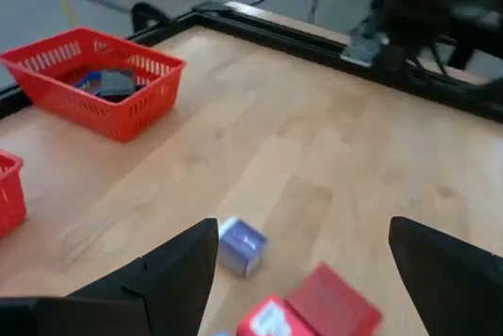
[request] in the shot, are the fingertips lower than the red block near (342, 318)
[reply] no
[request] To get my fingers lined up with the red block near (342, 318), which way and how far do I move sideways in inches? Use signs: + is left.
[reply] -1.4
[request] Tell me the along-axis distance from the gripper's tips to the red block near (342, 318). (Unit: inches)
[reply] 2.4
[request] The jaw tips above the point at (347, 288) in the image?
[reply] yes
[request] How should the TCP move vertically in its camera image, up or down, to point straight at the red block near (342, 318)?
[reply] down
